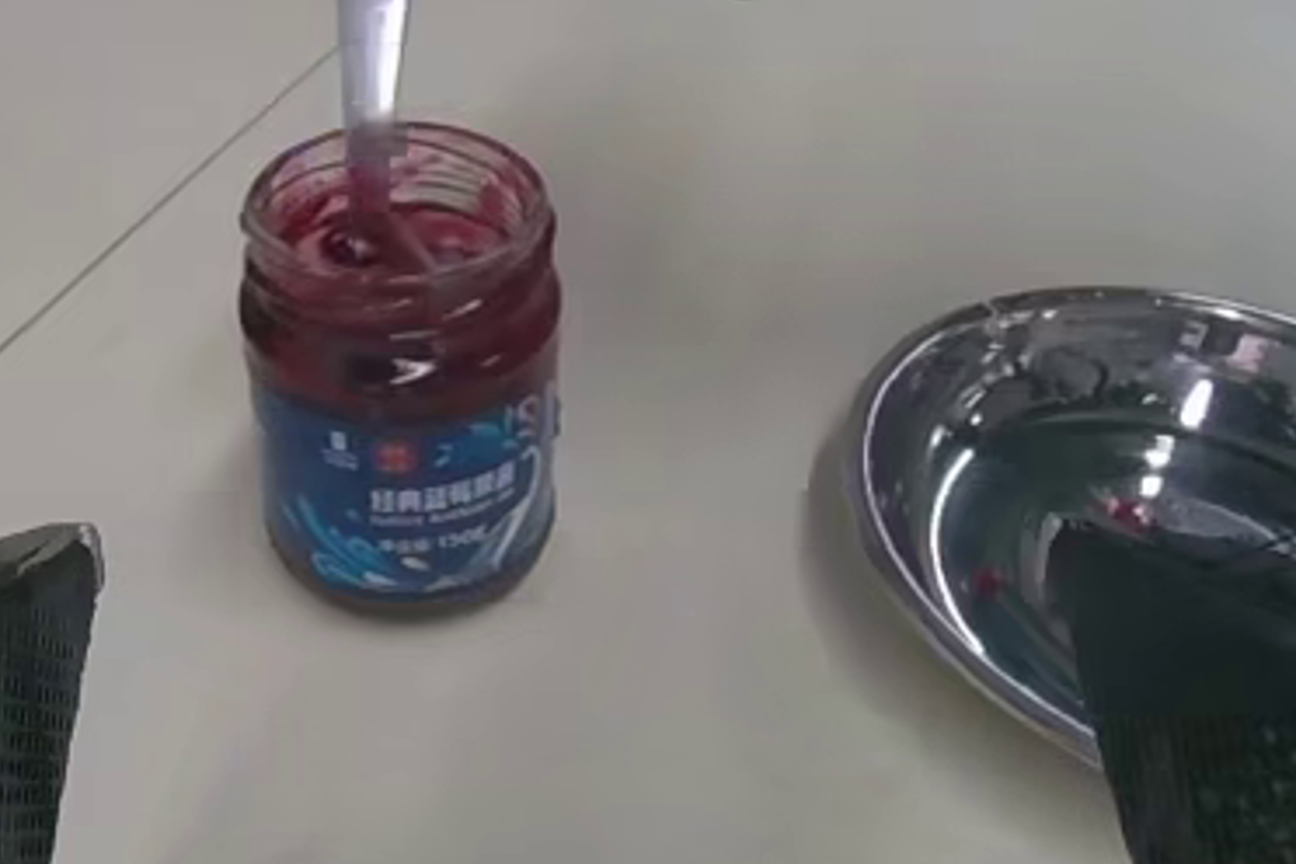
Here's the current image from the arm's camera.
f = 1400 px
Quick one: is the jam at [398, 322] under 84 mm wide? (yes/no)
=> Yes.
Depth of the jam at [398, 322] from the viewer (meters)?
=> 0.222 m.
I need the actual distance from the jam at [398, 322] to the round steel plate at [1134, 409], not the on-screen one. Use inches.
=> 6.7 in.
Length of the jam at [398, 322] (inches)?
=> 3.5 in.
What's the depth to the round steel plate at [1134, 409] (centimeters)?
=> 29.4 cm.
